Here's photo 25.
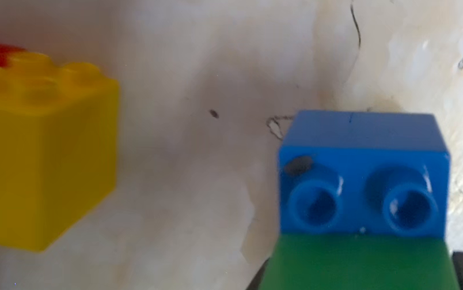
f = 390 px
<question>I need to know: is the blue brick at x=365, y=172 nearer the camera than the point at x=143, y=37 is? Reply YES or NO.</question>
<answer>YES</answer>
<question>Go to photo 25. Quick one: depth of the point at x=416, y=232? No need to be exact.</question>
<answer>7cm</answer>
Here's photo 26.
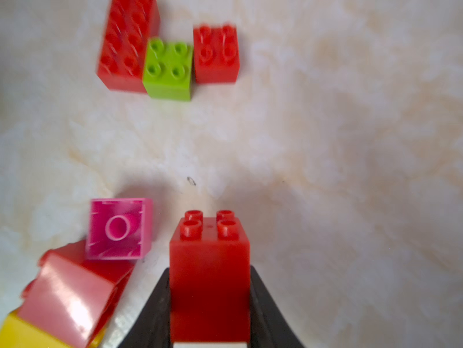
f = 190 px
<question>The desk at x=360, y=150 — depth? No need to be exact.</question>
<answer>16cm</answer>
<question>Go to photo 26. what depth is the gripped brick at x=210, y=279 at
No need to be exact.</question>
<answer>8cm</answer>
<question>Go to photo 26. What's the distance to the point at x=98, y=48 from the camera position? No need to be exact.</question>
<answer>14cm</answer>
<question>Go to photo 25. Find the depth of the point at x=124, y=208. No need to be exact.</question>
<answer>16cm</answer>
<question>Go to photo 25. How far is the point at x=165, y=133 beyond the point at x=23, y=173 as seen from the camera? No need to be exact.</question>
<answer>2cm</answer>
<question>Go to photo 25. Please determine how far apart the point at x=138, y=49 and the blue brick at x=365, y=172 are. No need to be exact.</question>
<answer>9cm</answer>
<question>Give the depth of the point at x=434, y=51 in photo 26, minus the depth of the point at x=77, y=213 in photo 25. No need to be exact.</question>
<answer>4cm</answer>
